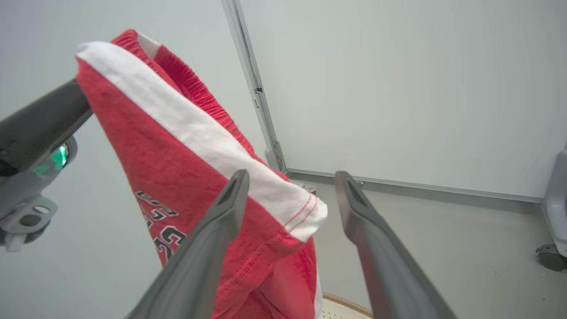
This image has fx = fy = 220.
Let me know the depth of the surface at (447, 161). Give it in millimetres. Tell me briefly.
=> The surface at (447, 161) is at a depth of 693 millimetres.
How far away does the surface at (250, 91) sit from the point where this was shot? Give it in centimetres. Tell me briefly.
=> The distance from the camera to the surface at (250, 91) is 87.2 centimetres.
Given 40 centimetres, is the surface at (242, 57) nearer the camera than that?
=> no
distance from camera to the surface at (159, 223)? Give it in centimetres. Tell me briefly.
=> Relative to the camera, the surface at (159, 223) sits at a depth of 15.1 centimetres.
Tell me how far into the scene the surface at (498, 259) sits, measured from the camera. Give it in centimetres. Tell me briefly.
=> The surface at (498, 259) lies at roughly 54.9 centimetres from the camera.
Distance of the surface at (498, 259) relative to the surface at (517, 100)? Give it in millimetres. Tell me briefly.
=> The surface at (498, 259) lies at a distance from the surface at (517, 100) of about 420 millimetres.
